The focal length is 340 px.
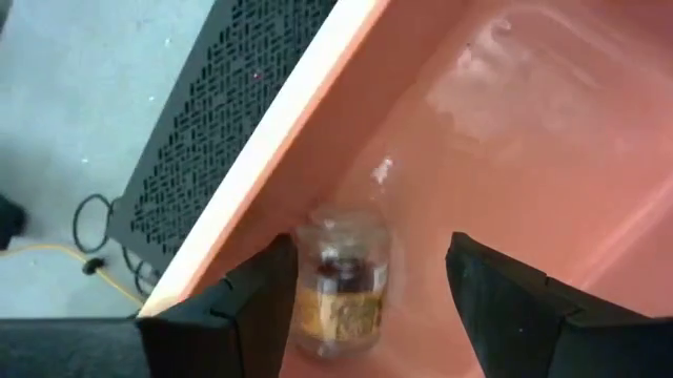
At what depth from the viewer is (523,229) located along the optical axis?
16.8 centimetres

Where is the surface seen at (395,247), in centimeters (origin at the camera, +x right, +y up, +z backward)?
(3.0, -2.8, -18.1)

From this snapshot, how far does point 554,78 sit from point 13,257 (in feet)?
1.115

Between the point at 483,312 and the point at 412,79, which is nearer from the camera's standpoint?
the point at 483,312

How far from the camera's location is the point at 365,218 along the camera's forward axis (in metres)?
0.174

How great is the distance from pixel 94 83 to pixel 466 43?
0.679ft

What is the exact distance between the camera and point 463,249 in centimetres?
9.1

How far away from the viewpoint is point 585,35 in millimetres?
145

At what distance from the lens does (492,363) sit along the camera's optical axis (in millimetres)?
79

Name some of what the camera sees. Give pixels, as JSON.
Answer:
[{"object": "small clear jar", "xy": [342, 277]}]

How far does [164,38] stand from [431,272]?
19.3cm

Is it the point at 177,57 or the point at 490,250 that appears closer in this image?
the point at 490,250

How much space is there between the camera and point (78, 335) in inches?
1.39

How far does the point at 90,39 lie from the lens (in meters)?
0.194

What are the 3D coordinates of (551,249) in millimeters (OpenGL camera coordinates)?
(104, -27, -166)

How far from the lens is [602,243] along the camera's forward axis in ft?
0.521

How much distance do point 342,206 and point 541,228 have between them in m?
0.099

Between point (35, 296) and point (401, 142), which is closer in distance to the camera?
point (401, 142)
